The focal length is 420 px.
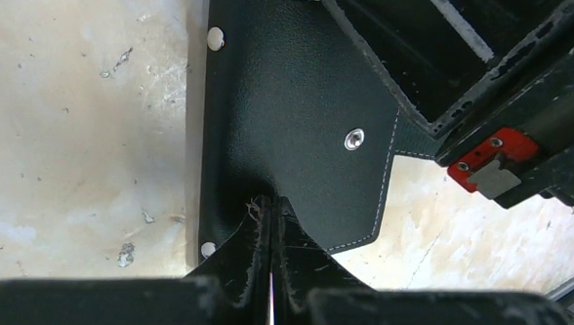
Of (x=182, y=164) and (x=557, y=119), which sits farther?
(x=182, y=164)

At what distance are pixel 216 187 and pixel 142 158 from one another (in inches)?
1.00

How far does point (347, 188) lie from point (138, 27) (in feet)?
0.31

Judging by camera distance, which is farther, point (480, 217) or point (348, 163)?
point (480, 217)

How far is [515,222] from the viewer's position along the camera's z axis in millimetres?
297

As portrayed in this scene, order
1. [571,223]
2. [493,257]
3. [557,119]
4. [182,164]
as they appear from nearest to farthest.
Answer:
[557,119]
[182,164]
[493,257]
[571,223]

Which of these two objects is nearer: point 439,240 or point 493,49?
point 493,49

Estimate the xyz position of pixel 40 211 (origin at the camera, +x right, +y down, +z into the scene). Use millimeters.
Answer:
(-72, 14, 120)

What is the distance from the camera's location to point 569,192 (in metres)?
0.08

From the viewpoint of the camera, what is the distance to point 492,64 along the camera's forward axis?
0.08m

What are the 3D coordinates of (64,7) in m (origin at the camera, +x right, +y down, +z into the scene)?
(-0.057, -0.040, 0.104)

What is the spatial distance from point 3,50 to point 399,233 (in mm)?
191

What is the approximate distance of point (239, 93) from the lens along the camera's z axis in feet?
0.42

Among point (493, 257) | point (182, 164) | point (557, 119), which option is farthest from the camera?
point (493, 257)

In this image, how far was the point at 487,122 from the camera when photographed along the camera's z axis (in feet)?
0.27

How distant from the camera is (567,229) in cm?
35.7

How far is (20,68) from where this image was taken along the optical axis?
0.10 meters

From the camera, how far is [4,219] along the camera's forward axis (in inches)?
4.53

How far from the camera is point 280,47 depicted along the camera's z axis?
5.03 inches

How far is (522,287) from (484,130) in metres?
0.33

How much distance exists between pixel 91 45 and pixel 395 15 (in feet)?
0.26

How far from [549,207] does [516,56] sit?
0.950 ft

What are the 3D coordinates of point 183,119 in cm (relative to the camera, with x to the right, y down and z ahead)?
(-3.3, -1.4, 13.3)
